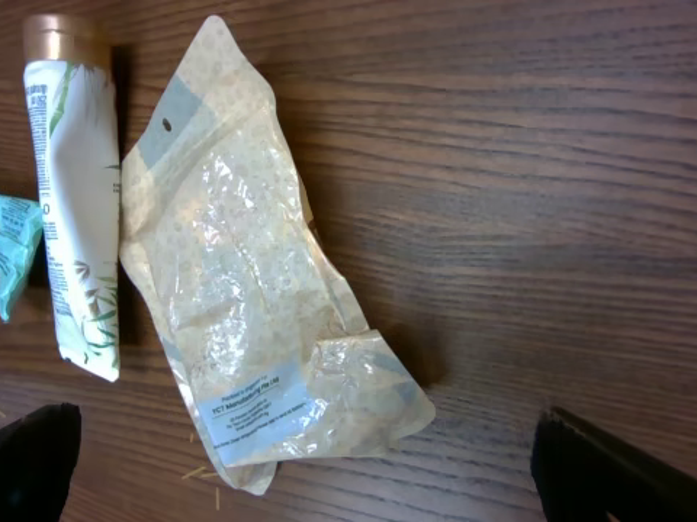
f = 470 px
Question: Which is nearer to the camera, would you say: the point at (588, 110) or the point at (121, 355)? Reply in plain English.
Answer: The point at (588, 110) is the nearer one.

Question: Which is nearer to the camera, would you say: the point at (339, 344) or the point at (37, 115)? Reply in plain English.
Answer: The point at (339, 344) is the nearer one.

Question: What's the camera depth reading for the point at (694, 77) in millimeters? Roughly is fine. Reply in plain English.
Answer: It's about 203 mm away.

